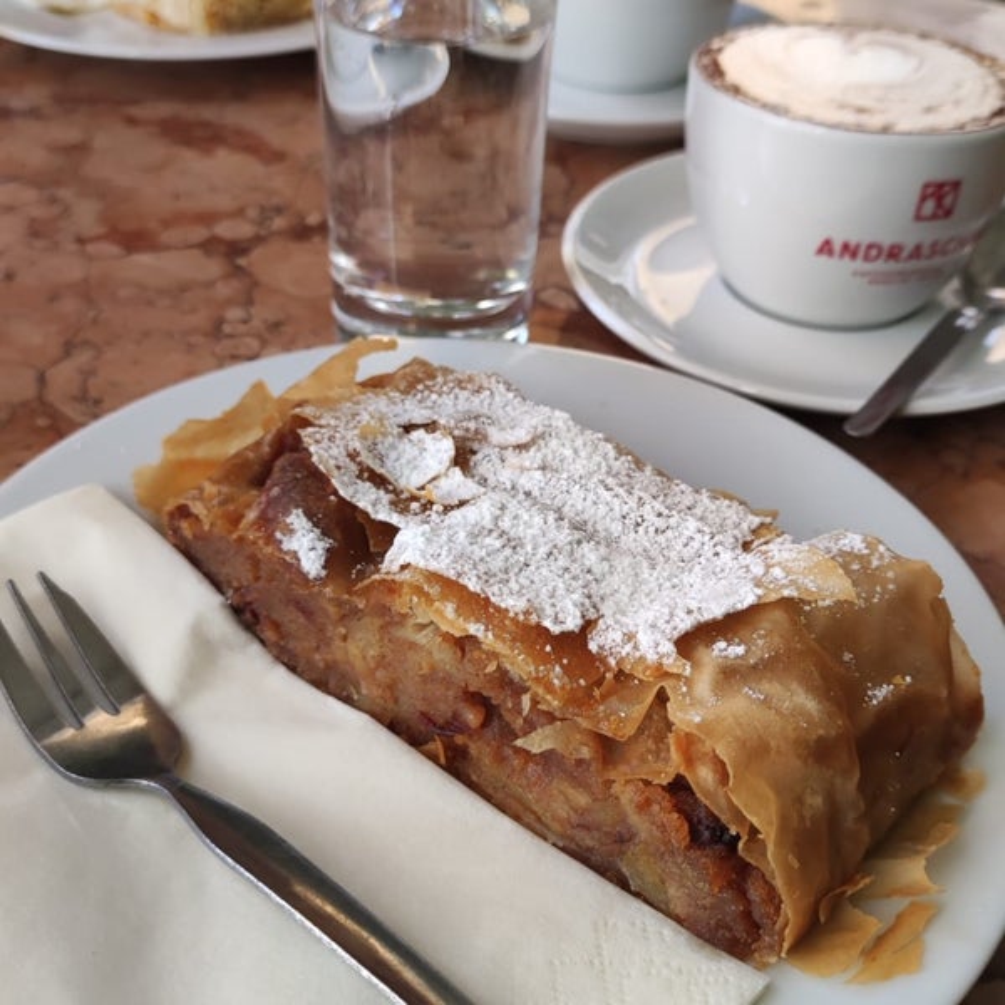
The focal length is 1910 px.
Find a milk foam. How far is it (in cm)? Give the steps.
Pixel: (863, 79)
Edge pixels: (719, 59), (1004, 96)
Size in the image = sqrt((1004 - 719)^2 + (96 - 59)^2) = 287 px
Actual size: about 7.0 cm
Depth = focal length * actual size / size in the image = 1910 * 7.0 / 287 = 46.6 cm
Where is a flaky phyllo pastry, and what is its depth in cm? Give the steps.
Pixel: (587, 635)
Edge pixels: (178, 434), (922, 789)
Size in the image = sqrt((922 - 178)^2 + (789 - 434)^2) = 824 px
Actual size: about 15.3 cm
Depth = focal length * actual size / size in the image = 1910 * 15.3 / 824 = 35.5 cm
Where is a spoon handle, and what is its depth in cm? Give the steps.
Pixel: (913, 371)
Edge pixels: (851, 434), (975, 307)
Size in the image = sqrt((975 - 851)^2 + (434 - 307)^2) = 177 px
Actual size: about 4.2 cm
Depth = focal length * actual size / size in the image = 1910 * 4.2 / 177 = 45.3 cm
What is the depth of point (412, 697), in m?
0.37
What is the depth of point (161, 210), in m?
0.53
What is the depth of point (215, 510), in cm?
38.4
